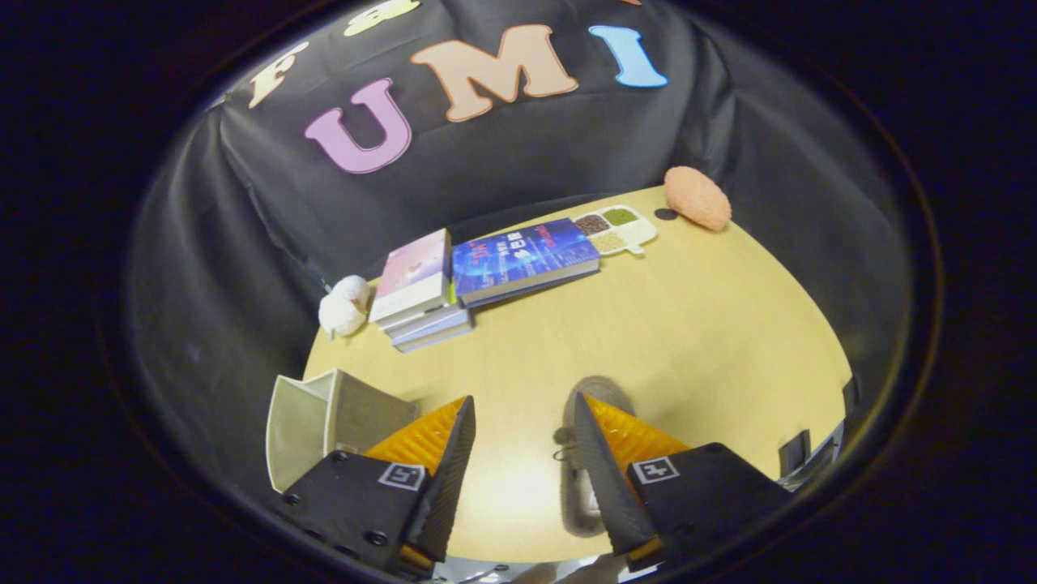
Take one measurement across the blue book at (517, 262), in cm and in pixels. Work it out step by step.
Actual size ≈ 26.6 cm
Edge pixels: (455, 278), (591, 244)
Size in pixels = √((591 - 455)² + (278 - 244)²) = 140 px
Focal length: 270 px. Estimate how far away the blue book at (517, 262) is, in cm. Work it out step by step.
Distance from the camera = focal length × actual size / size in pixels = 270 × 26.6 / 140 = 51.3 cm
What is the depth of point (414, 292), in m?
0.437
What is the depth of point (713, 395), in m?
0.263
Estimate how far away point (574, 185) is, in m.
0.704
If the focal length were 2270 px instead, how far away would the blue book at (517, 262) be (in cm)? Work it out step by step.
Distance from the camera = focal length × actual size / size in pixels = 2270 × 26.6 / 140 = 431.3 cm
